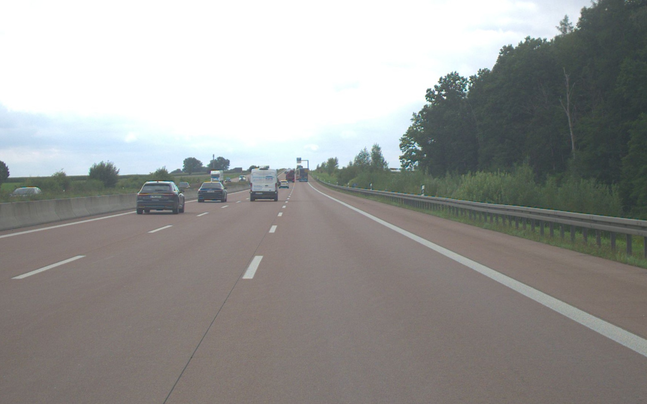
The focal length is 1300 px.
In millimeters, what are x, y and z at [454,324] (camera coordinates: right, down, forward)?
(1384, 1291, 13732)

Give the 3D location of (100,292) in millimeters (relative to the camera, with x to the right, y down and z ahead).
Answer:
(-2997, 1212, 17473)

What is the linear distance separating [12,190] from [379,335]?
31639mm

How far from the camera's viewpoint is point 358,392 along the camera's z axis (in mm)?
9408

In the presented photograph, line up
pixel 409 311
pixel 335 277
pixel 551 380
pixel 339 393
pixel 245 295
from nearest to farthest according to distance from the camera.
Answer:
pixel 339 393 → pixel 551 380 → pixel 409 311 → pixel 245 295 → pixel 335 277

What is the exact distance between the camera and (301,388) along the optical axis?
954cm

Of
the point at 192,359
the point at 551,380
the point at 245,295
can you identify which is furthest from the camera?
the point at 245,295

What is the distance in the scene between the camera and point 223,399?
359 inches

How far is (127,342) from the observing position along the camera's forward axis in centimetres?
1218

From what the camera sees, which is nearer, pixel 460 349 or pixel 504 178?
pixel 460 349

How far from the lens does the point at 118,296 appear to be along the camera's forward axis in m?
16.7

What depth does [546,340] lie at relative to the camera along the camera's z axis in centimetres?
1243

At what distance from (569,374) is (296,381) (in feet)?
7.16

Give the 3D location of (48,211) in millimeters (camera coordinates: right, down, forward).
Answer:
(-9513, 337, 44987)

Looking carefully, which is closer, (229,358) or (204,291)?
(229,358)

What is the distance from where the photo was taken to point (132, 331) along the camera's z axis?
13.1 m

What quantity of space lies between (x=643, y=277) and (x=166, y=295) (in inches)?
311

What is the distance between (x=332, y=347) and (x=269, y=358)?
1013 mm

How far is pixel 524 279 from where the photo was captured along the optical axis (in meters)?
19.6

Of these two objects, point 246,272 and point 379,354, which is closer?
point 379,354

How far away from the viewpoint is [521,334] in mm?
12705

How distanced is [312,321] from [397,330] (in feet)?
3.83

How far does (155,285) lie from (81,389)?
9011mm
